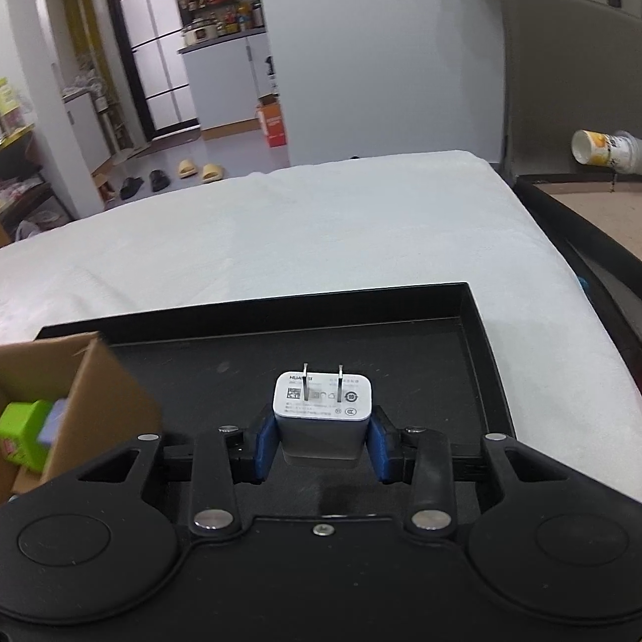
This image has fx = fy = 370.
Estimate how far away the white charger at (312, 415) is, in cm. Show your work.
Real span ≈ 2.9 cm
Edges: (274, 413), (369, 418)
Span in pixels = sqrt((369 - 274)^2 + (418 - 413)^2) = 95 px
Distance = focal length * real span / span in pixels = 370 * 2.9 / 95 = 11.3 cm
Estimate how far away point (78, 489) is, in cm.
5.6
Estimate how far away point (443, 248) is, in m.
0.338
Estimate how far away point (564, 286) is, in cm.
27.6
